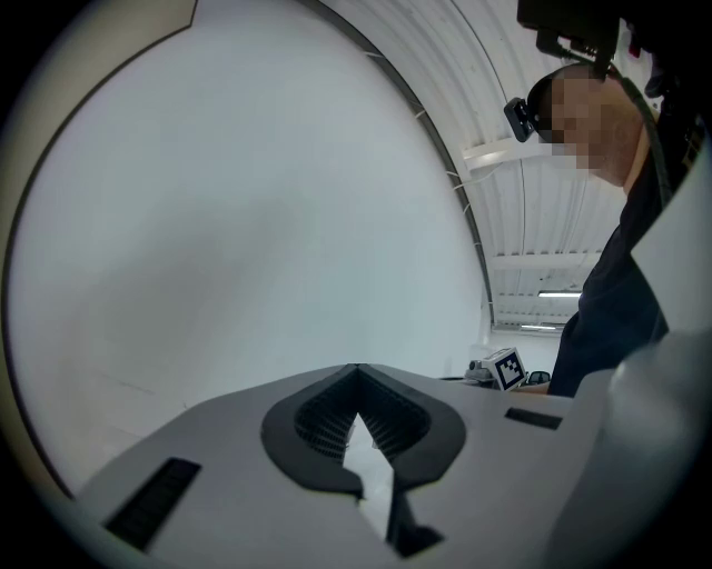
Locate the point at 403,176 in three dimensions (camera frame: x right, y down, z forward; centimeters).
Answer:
(23.1, -53.1, 70.6)

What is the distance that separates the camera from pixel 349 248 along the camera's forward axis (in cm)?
47.2

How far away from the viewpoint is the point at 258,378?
292 millimetres

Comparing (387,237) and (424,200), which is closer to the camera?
(387,237)

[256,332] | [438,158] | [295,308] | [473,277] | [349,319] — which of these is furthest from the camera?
[473,277]

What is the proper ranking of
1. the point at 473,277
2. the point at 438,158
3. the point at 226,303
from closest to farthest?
the point at 226,303 < the point at 438,158 < the point at 473,277

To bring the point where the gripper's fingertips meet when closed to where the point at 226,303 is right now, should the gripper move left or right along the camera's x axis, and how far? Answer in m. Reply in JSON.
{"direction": "left", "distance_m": 0.243}

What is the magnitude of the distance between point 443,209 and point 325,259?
113.5 cm

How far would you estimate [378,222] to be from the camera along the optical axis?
56.6cm

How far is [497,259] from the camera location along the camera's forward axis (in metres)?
2.274

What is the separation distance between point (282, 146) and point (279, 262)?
0.292 meters

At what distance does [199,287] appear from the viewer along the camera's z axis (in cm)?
22.7

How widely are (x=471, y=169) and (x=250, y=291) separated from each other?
180.8 cm

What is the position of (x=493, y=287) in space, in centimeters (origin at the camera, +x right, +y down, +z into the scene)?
(284.9, 3.4, 287.9)

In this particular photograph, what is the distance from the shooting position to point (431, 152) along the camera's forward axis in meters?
1.062

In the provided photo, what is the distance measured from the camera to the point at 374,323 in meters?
0.546

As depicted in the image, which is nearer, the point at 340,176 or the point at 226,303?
the point at 226,303

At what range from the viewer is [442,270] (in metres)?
1.024

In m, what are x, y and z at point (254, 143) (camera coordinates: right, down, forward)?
(-0.225, -0.316, 0.270)

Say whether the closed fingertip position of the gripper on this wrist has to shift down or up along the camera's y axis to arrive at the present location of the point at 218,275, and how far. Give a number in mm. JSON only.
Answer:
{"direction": "up", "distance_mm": 72}

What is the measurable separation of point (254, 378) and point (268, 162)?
0.468 m

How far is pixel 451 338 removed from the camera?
3.957 feet

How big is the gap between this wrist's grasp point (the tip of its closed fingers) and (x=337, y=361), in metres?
0.369

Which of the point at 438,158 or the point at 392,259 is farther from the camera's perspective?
the point at 438,158

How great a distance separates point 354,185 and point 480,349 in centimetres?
122.2

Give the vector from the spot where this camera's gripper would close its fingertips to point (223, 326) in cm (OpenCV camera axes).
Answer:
(-24.9, 2.1, 14.4)

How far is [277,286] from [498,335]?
696.2 cm
